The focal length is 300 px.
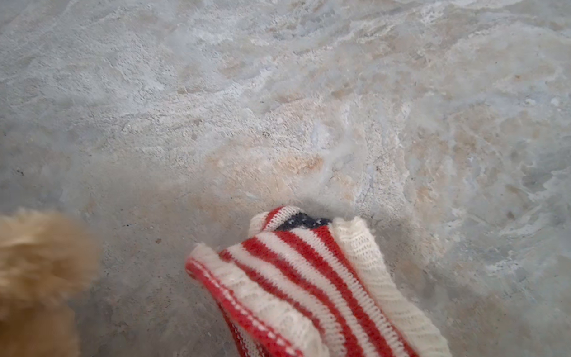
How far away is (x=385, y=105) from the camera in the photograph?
0.235 m

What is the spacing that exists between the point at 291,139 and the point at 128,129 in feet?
0.460

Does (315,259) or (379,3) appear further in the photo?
(379,3)

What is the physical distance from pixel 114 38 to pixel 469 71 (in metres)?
0.317

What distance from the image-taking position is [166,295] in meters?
0.210

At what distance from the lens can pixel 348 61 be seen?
259 millimetres

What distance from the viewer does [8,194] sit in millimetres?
274

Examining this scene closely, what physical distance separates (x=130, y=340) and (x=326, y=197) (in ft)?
0.522

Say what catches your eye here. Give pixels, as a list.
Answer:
- red-and-white striped sweater [340, 305]

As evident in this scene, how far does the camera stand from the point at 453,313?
167 mm

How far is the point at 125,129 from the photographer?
10.91 inches

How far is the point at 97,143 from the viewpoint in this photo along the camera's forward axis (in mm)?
277

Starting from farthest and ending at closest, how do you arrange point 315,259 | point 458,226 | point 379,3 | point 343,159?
point 379,3 > point 343,159 > point 458,226 > point 315,259

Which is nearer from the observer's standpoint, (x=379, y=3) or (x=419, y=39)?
(x=419, y=39)

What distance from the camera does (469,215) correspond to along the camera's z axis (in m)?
0.189

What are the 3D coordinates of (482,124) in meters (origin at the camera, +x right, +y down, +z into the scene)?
(0.141, -0.035, 0.213)

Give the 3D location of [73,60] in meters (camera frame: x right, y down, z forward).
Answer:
(-0.196, -0.100, 0.324)

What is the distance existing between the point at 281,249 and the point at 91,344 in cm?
16.2
